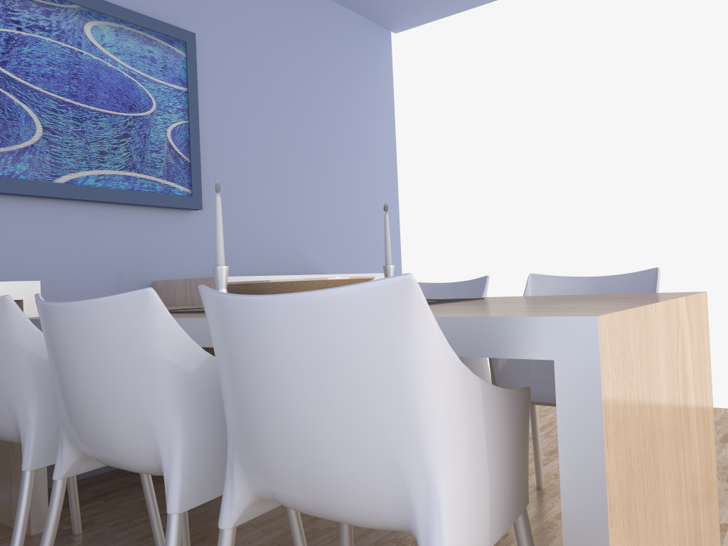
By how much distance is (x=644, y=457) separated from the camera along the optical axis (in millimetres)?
1102

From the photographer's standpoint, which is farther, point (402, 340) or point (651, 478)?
point (651, 478)

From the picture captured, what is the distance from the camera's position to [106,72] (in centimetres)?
281

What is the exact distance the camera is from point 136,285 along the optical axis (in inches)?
116

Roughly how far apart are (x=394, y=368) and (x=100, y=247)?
232cm

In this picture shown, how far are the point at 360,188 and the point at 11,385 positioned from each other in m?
3.10

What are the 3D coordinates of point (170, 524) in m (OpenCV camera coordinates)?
(-0.36, 0.47, 1.18)

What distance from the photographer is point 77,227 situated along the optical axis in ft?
8.98

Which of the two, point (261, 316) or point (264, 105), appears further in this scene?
point (264, 105)

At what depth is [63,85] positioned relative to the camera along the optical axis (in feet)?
8.67

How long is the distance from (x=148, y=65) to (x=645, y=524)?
281 centimetres

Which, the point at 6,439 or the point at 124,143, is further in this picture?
the point at 124,143

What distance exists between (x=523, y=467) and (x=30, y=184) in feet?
7.39

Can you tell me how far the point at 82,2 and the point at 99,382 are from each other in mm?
2151

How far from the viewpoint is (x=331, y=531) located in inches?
78.8

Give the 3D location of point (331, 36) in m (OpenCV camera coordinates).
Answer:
(-0.22, -1.58, 4.22)

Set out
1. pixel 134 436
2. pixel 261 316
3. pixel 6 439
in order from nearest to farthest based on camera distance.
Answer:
pixel 261 316, pixel 134 436, pixel 6 439

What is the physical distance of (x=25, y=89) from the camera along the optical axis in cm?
252

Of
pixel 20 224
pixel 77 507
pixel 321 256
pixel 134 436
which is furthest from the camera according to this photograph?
pixel 321 256

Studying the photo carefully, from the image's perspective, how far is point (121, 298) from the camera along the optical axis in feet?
3.88

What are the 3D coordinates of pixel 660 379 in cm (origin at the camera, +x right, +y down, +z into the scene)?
(58, 21, 122)

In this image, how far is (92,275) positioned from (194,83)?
43.6 inches

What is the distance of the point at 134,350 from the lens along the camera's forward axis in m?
1.20
